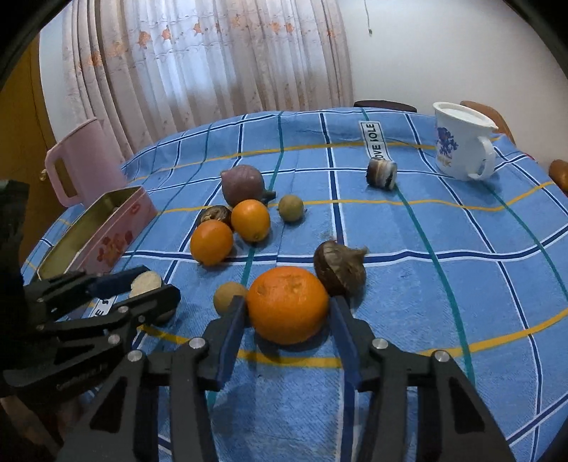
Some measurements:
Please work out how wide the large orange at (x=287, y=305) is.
4.4 cm
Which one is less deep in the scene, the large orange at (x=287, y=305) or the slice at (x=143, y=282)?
the large orange
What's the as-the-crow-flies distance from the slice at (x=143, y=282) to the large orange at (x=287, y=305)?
11.6 cm
